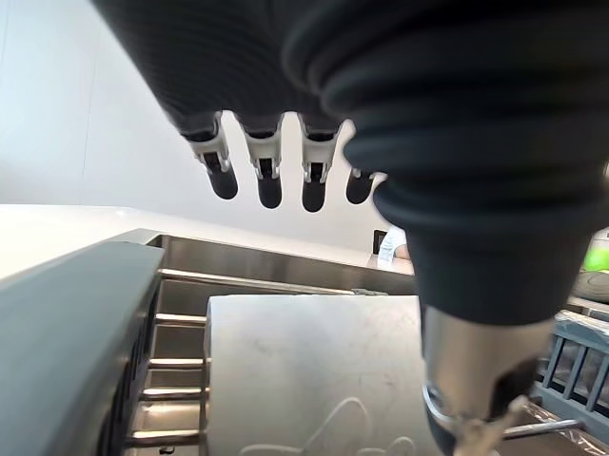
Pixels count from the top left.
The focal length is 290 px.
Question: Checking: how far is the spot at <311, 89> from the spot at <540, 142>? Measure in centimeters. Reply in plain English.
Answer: Estimated: 4.8 cm.

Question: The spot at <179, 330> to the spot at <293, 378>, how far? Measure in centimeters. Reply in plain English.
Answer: 13.4 cm

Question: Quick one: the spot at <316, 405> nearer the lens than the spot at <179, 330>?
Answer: yes

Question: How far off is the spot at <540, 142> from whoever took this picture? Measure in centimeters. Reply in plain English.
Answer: Depth: 4.3 cm.

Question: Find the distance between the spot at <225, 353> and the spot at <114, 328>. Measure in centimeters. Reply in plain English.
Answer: 3.0 cm or so.

